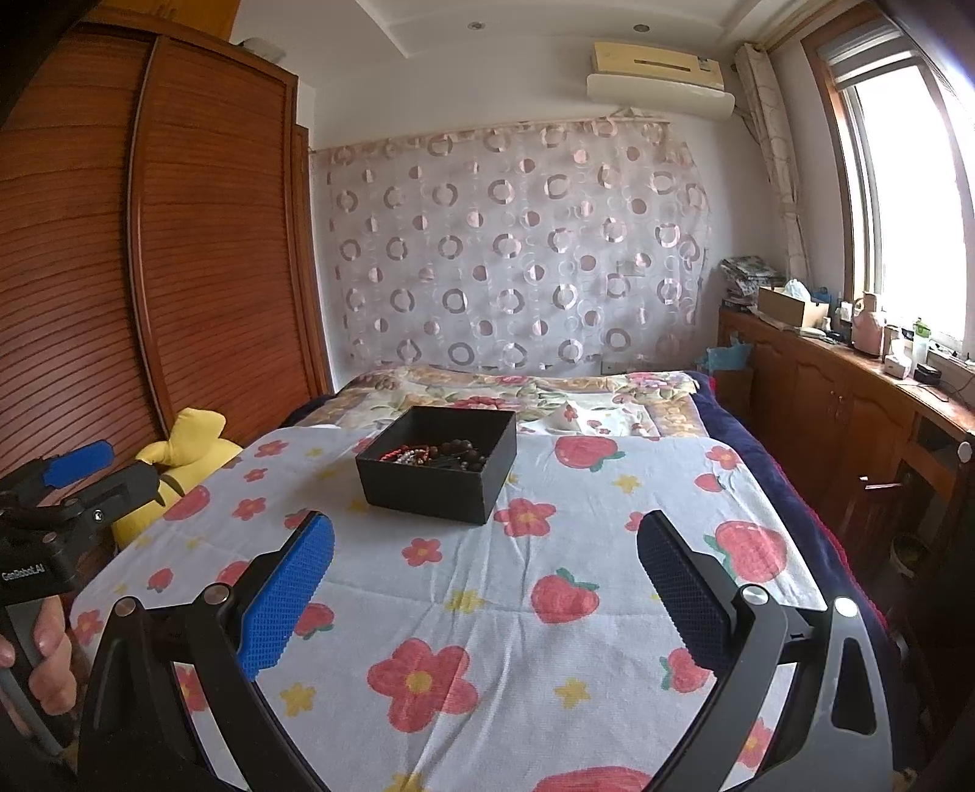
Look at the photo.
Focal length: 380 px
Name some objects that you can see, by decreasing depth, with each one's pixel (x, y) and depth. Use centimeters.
patterned curtain: [552, 248], 193.3 cm
cardboard box: [733, 388], 156.8 cm
blue plastic bag: [735, 357], 156.0 cm
cardboard box: [791, 311], 121.0 cm
floral blanket: [660, 403], 116.0 cm
yellow plush toy: [194, 449], 60.7 cm
black box: [467, 496], 31.5 cm
floral blanket: [532, 648], 20.3 cm

